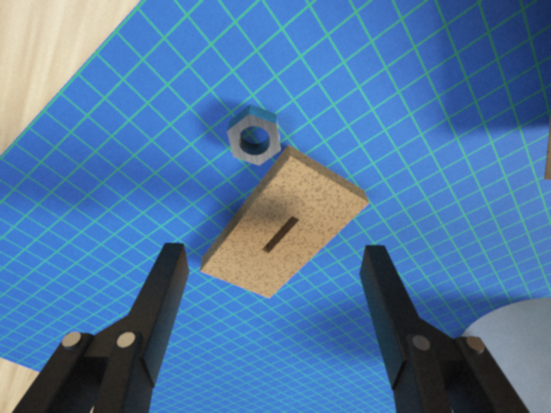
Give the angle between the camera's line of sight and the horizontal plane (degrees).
52°.

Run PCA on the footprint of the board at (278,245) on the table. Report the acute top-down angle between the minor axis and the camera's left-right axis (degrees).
36°.

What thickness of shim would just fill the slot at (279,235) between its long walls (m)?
0.004 m.

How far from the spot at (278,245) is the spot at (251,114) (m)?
0.068 m.

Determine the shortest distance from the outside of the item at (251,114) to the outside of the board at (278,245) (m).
0.005 m.

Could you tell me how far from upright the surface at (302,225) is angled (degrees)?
89°.

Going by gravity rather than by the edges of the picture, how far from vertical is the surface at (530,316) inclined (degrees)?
0°.

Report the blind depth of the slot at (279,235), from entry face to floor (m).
0.008 m.

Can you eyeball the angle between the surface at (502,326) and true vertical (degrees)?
0°.

